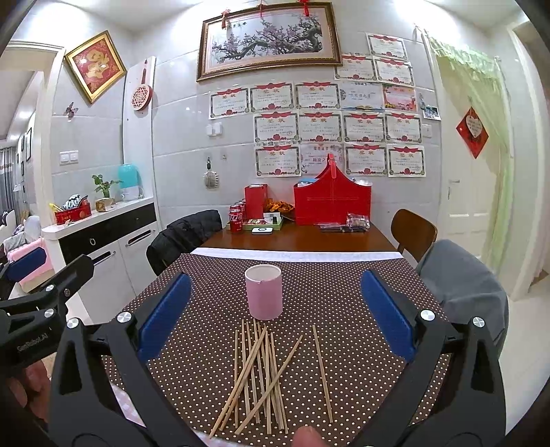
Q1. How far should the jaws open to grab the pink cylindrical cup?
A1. About 7.7 cm.

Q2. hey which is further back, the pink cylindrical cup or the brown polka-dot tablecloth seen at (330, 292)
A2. The brown polka-dot tablecloth is farther.

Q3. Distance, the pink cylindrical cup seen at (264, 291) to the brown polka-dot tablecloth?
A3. About 20.2 cm.

